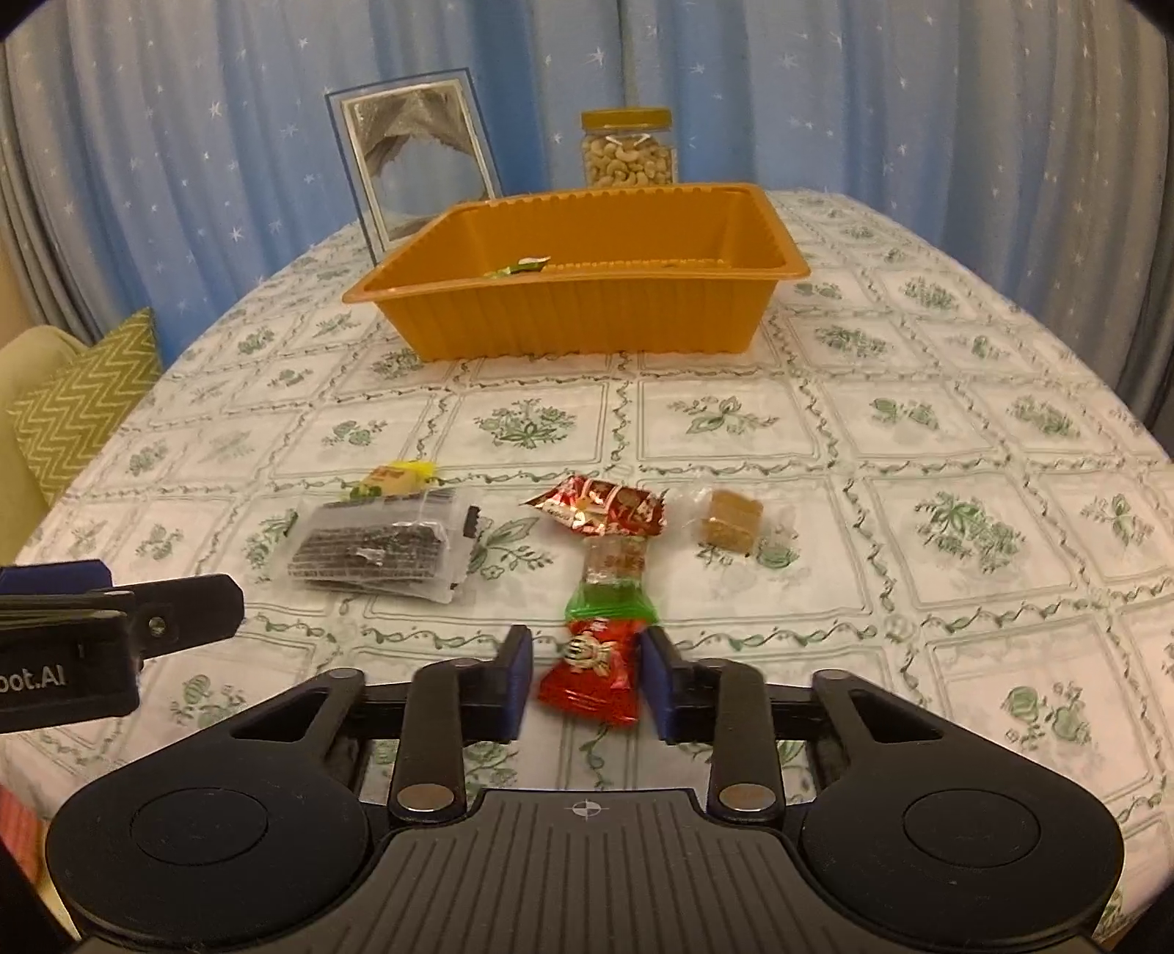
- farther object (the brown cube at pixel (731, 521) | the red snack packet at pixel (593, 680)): brown cube
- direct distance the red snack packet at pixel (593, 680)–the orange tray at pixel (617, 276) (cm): 20.0
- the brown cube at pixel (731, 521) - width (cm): 2.0
